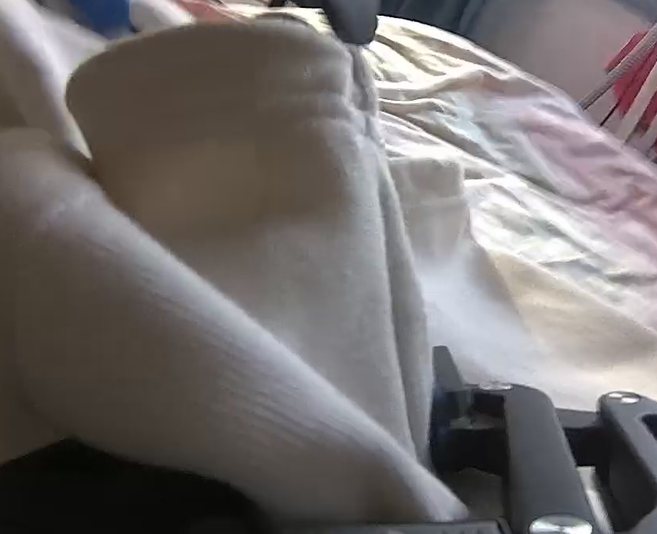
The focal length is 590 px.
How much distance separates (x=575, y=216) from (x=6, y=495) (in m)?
0.439

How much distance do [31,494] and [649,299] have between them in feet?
1.306

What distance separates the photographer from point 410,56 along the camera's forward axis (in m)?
0.545

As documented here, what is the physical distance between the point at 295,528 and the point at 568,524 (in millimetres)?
31

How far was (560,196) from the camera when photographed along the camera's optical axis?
17.80 inches

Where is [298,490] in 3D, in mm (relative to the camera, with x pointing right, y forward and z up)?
(-4, 62, -25)

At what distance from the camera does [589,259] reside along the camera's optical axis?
37.7 cm

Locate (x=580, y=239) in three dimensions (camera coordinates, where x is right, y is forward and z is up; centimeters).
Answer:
(18.1, 39.8, 1.9)

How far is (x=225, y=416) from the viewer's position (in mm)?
61

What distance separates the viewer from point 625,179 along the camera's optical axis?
1.756ft

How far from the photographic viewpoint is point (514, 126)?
52.6 centimetres

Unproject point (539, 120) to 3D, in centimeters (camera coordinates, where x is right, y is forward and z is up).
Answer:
(21.2, 55.6, 14.8)

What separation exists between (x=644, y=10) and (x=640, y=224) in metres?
1.402

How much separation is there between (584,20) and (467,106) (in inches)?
55.36

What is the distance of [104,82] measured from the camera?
80 millimetres

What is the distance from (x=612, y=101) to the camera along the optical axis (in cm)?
127.9

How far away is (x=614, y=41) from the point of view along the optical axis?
154.5 centimetres
